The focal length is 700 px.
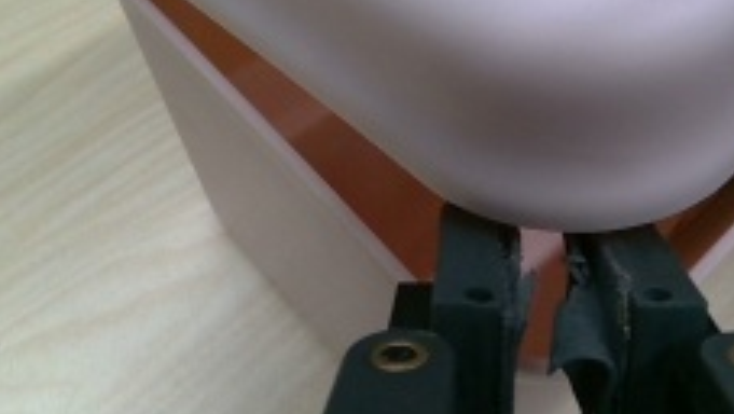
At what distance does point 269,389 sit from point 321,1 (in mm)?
175

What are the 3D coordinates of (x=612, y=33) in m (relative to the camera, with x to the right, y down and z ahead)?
(0.025, -0.018, 0.069)

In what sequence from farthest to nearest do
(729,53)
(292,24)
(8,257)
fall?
(8,257) → (292,24) → (729,53)

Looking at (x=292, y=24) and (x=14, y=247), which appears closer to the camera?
(x=292, y=24)

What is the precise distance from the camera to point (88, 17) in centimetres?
32.3

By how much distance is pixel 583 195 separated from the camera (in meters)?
0.08

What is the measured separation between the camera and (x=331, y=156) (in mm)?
279

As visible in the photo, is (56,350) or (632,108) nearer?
(632,108)

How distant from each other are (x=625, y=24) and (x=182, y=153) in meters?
0.24

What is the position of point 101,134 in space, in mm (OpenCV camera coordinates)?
(-101, -28, 293)

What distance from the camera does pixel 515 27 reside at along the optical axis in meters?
0.07

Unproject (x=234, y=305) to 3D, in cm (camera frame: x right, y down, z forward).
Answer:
(-4.5, 3.5, 25.5)

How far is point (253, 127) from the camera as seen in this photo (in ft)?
0.43

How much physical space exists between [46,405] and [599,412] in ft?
0.69

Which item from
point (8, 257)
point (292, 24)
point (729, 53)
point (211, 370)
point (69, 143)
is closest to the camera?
point (729, 53)

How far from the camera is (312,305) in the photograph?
0.22m

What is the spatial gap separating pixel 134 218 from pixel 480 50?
223mm

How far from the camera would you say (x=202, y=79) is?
146 millimetres

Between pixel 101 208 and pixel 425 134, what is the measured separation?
217 millimetres

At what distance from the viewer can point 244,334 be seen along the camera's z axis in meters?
0.25

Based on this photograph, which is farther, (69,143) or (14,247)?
(69,143)

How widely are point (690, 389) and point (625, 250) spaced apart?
0.02m

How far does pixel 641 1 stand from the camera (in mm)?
69
